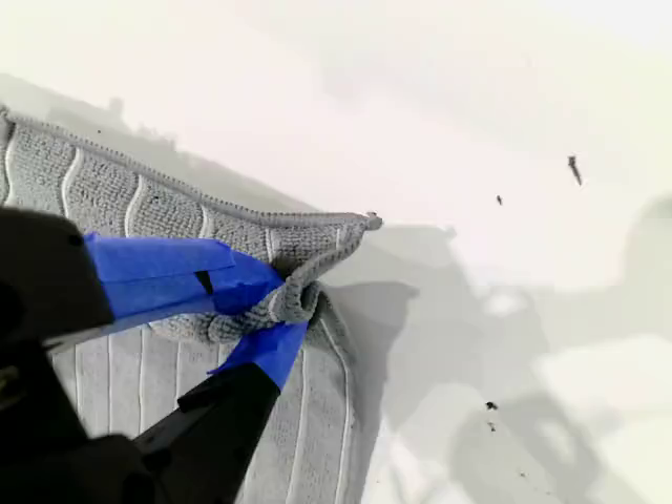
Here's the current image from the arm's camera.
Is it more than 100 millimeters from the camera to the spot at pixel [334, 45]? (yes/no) Yes
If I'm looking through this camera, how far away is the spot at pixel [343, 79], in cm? About 16.7 centimeters
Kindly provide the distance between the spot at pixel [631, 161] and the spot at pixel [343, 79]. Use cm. About 9.5 centimeters
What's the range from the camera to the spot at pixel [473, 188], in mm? About 157 millimeters
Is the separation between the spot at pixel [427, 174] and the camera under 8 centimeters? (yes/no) No
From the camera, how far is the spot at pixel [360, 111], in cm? About 16.7 centimeters
